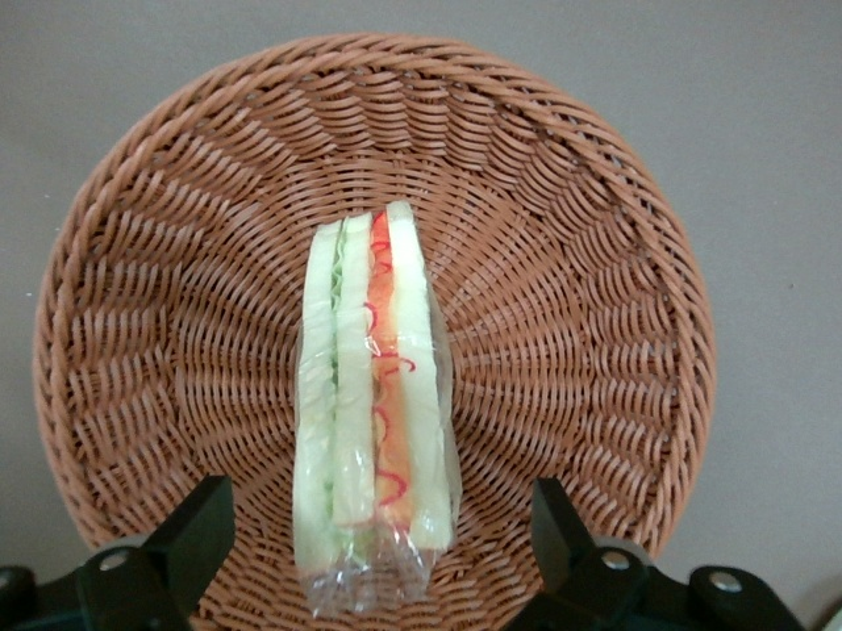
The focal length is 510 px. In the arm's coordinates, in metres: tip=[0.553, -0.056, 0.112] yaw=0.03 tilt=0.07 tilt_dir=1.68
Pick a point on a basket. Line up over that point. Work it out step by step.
Basket: at (579, 264)
Going straight down, the gripper lands at: (386, 485)
Error right in the picture ≈ 0.089 m
Error up in the picture ≈ 0.071 m
Picture right, in the arm's axes = (cos(yaw), sin(yaw)) = (cos(0.03), sin(0.03)) = (1.000, 0.030)
Picture up, in the arm's axes = (-sin(yaw), cos(yaw)) = (-0.030, 1.000)
Move = error right × picture right + error up × picture up = 0.089 × (1.000, 0.030) + 0.071 × (-0.030, 1.000) = (0.087, 0.074) m
Target = tip + move = (0.553, -0.056) + (0.087, 0.074) = (0.640, 0.018) m
Distance to move = √(0.087² + 0.074²) = 0.114 m
Lined up before the move (within 0.02 m)? 0.114 ≥ 0.02, so no
